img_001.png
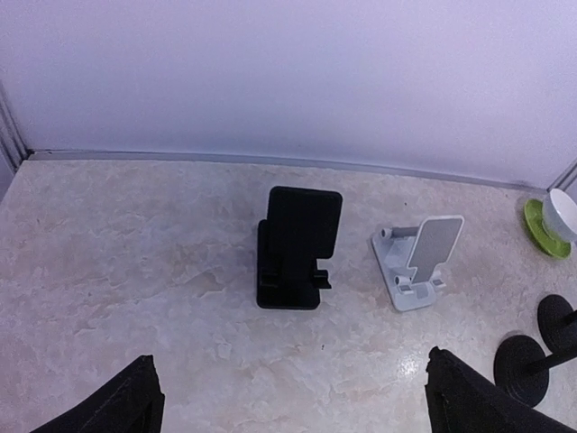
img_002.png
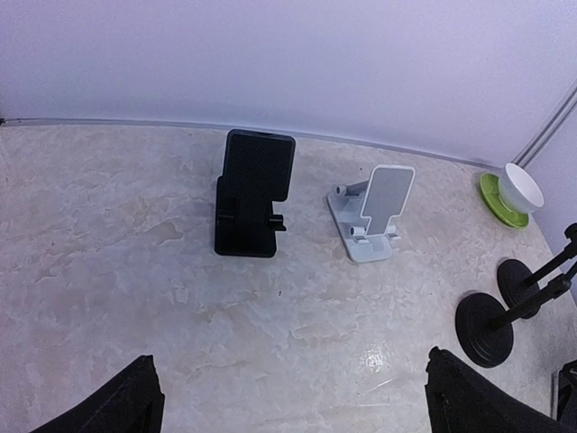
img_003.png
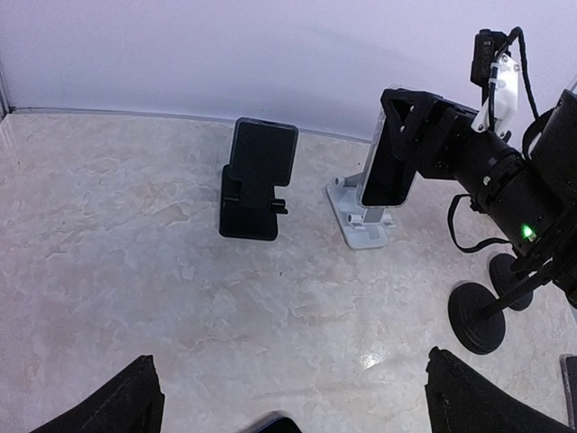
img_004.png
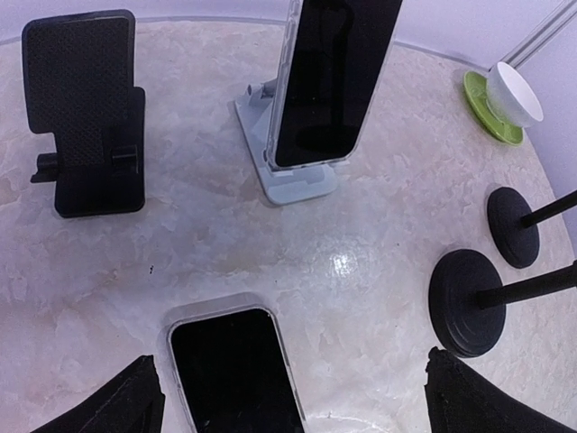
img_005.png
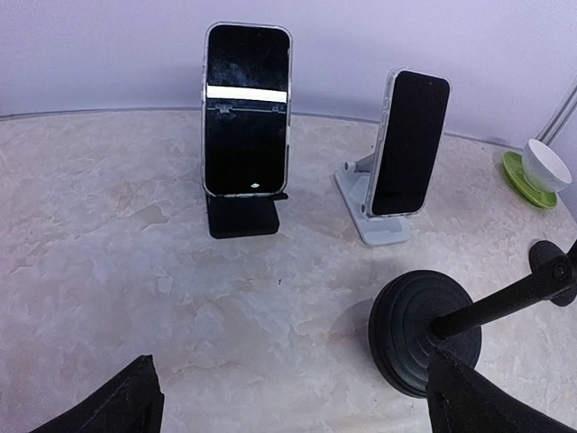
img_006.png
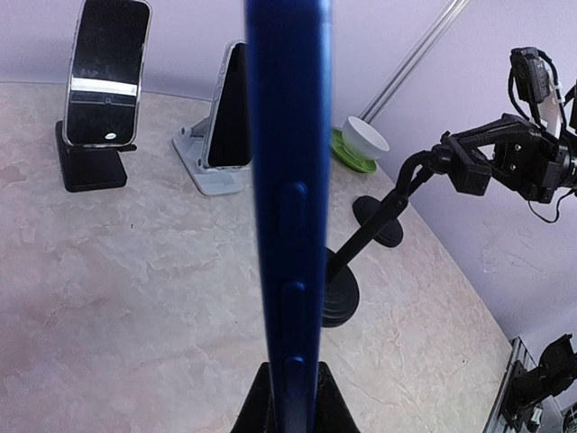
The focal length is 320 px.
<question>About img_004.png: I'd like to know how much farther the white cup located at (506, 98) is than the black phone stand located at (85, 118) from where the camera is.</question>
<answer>Roughly 0.233 meters</answer>
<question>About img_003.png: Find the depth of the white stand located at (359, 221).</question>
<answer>Roughly 0.413 meters</answer>
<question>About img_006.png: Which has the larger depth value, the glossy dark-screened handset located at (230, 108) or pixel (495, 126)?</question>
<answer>The glossy dark-screened handset located at (230, 108)</answer>
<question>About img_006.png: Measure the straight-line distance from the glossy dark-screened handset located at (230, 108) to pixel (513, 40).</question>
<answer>Roughly 0.741 meters</answer>
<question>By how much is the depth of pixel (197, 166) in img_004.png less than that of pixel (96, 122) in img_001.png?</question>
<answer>0.167 meters</answer>
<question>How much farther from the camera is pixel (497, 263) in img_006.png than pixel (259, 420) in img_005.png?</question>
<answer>0.458 meters</answer>
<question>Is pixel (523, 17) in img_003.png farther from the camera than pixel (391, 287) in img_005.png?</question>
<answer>Yes</answer>
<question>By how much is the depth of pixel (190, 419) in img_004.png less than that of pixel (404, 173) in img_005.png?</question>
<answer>0.125 meters</answer>
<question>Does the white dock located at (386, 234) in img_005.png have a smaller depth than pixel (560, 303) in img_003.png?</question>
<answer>Yes</answer>
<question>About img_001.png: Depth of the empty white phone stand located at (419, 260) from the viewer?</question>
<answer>Roughly 0.335 meters</answer>
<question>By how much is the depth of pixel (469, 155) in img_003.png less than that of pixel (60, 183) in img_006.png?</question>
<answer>0.043 meters</answer>
